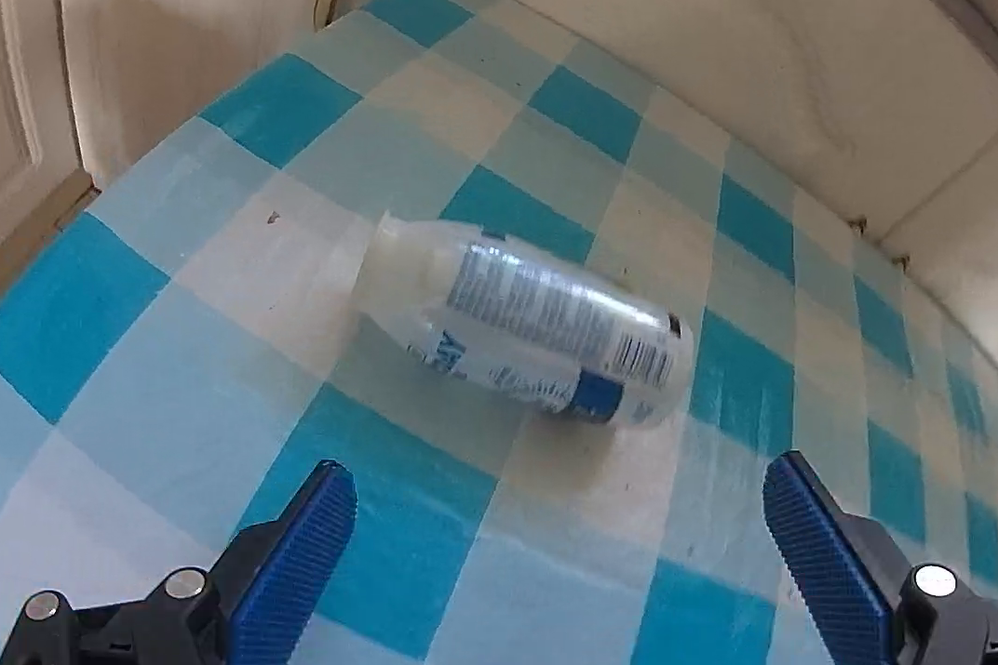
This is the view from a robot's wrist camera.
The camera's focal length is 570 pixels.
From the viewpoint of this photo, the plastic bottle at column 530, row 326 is fourteen centimetres away.
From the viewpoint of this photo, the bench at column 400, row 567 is thirteen centimetres away.
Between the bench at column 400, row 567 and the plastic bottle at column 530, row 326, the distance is seven centimetres.
